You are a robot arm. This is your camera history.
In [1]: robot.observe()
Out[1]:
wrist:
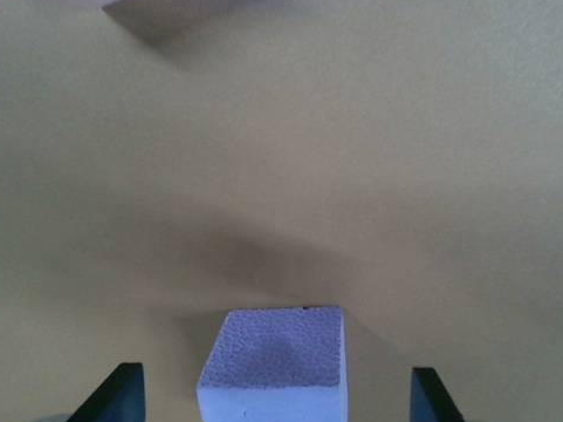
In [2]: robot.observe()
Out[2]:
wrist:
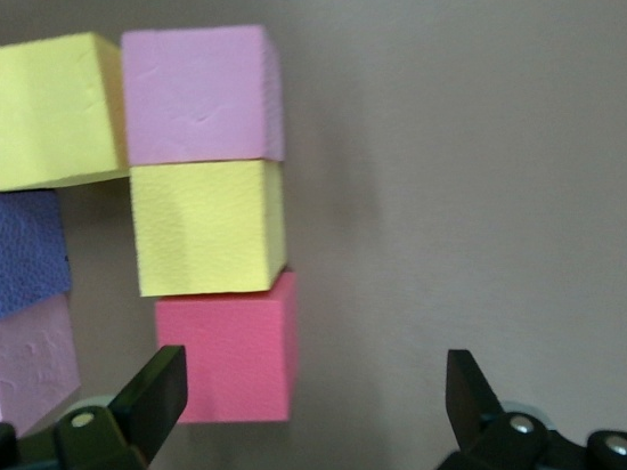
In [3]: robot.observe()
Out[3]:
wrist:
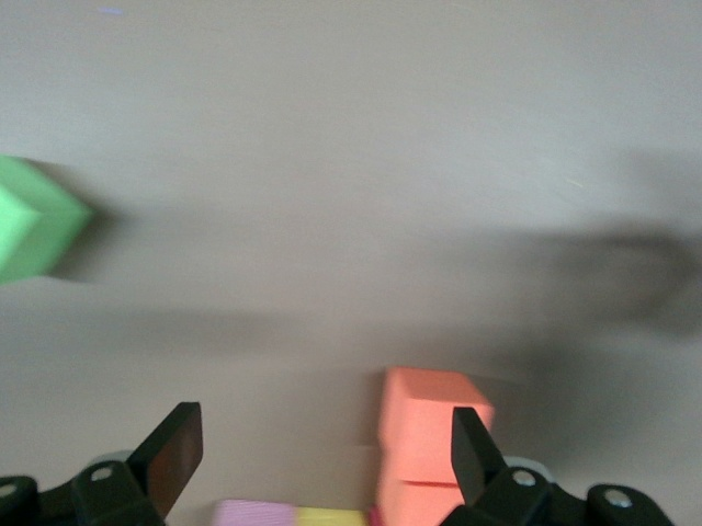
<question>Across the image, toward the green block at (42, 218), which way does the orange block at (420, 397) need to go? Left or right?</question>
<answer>left</answer>
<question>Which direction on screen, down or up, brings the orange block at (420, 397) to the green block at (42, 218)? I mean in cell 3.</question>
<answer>up</answer>
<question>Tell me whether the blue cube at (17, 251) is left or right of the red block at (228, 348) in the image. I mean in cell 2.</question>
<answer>left</answer>
